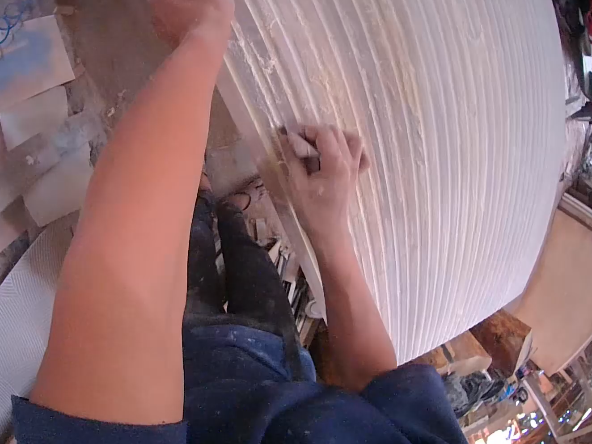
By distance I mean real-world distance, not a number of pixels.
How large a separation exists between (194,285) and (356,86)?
468 millimetres

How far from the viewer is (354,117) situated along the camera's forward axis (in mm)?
321

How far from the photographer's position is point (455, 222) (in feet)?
1.488

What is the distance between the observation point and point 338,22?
254 mm

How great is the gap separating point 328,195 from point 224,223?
774 millimetres

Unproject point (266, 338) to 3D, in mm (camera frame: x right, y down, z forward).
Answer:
(-53, 222, 491)

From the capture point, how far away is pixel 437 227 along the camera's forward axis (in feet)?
1.477

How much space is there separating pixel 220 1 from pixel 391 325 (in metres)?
0.678

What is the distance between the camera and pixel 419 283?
525mm

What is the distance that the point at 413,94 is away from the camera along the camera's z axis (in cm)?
31.6

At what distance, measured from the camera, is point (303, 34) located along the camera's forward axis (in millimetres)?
257

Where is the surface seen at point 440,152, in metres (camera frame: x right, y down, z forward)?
(0.223, -0.106, 0.370)

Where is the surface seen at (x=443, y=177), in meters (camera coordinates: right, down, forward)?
(0.239, -0.072, 0.396)

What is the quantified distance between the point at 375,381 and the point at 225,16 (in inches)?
17.22

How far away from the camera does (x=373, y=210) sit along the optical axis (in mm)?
402

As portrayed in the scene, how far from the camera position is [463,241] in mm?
486

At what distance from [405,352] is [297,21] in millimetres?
830

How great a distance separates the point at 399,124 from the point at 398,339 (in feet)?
1.823
